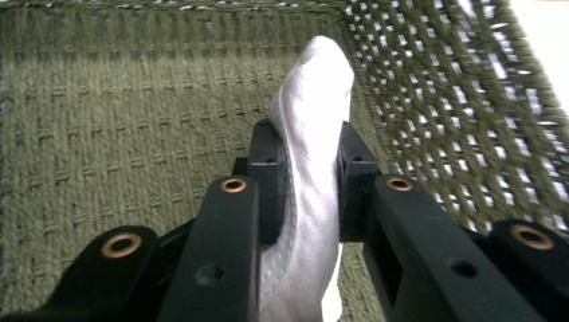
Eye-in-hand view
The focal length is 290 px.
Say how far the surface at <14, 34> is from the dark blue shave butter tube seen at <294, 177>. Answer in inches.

I don't see the dark blue shave butter tube anywhere in the frame.

Point to the basket floor, then give the depth in inches.

<121, 121>, 7 in

Tell me if the surface at <360, 157> is nearer to the camera than 5.8 in.

yes

How far off is the surface at <195, 154> from whoever took this picture? Answer in inches.

7 in

